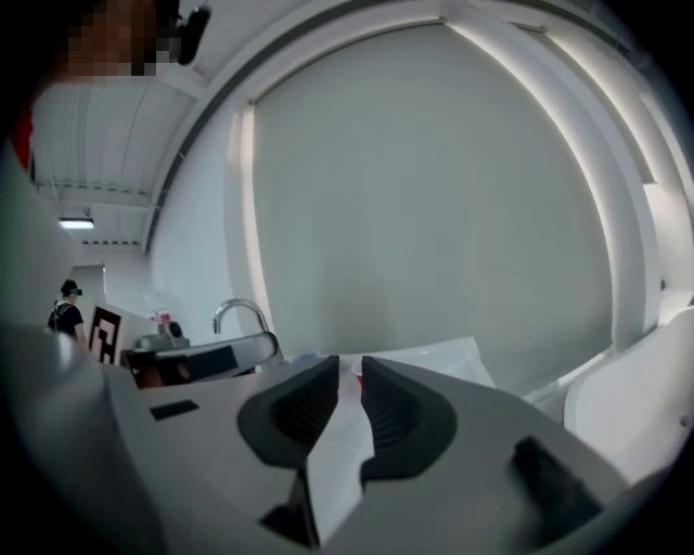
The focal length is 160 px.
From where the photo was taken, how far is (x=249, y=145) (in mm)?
783

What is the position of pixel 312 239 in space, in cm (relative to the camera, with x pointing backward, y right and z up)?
(-64.7, -14.8, 15.5)

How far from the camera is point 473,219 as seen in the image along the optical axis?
17.22 inches

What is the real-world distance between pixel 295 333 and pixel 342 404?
45.5 cm

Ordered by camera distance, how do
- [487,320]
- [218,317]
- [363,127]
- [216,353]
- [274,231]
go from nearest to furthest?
1. [216,353]
2. [218,317]
3. [487,320]
4. [363,127]
5. [274,231]

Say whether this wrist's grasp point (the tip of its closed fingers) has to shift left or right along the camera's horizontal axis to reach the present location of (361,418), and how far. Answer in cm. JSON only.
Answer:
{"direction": "right", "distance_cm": 3.2}

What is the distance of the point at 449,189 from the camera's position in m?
0.457

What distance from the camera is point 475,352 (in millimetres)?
276

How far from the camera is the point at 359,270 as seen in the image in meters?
0.584

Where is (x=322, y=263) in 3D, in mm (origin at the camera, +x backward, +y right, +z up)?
(-635, -105, 52)

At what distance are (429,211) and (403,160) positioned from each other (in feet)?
0.709

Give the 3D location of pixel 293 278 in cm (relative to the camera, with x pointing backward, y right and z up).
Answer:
(-69.1, -24.3, -0.4)

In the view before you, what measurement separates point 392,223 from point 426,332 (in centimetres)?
38.7

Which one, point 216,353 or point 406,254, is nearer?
point 216,353

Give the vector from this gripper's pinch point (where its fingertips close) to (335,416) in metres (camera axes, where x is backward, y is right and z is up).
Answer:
(-0.173, -0.021, -0.239)

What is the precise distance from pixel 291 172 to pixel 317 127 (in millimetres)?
263

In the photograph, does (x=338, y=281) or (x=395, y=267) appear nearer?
(x=395, y=267)

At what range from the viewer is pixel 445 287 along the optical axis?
48.3 centimetres

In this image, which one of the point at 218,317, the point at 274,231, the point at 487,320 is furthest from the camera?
the point at 274,231

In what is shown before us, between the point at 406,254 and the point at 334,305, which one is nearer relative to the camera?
the point at 406,254

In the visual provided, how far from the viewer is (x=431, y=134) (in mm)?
454

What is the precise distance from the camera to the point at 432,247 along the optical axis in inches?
19.41

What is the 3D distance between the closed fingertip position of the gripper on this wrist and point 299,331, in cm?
64.9

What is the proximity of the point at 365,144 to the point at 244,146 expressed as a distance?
79.7 centimetres

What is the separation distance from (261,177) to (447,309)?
106.4cm

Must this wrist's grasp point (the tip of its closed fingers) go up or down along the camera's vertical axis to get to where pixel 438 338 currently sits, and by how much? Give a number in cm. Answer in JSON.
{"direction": "down", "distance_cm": 15.4}

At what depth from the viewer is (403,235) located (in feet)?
1.716
